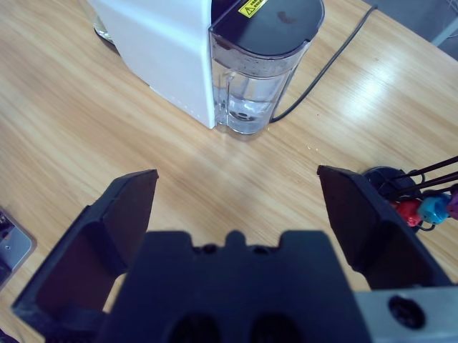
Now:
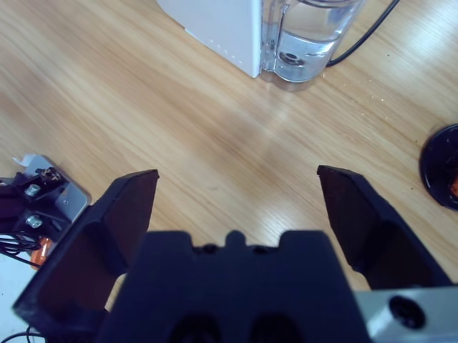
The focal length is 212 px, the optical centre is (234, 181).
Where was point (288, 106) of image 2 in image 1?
[241, 153]
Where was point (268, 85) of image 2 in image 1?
[223, 135]
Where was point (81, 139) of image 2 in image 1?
[34, 181]
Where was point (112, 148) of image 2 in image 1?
[67, 190]
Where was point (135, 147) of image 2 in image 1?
[92, 189]
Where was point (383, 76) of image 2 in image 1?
[315, 131]
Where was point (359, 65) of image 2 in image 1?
[296, 122]
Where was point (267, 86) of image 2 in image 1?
[222, 136]
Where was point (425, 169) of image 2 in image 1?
hidden
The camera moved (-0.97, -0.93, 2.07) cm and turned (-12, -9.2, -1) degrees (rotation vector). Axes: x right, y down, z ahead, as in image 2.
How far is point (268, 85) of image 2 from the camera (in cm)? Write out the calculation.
Match in image 1: (223, 135)
Lens distortion: small
With the camera's turn undone = (223, 135) rotated by (12, 9.2, 1) degrees = (259, 85)
Parallax in x = 259 - 268 = -9 px, too small to triangulate
Depth ~ 28.8 cm
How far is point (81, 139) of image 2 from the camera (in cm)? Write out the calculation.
Match in image 1: (34, 181)
Lens distortion: small
With the camera's turn undone = (34, 181) rotated by (12, 9.2, 1) degrees = (87, 136)
Parallax in x = 87 - 81 = 6 px, too small to triangulate
Depth ~ 30.8 cm
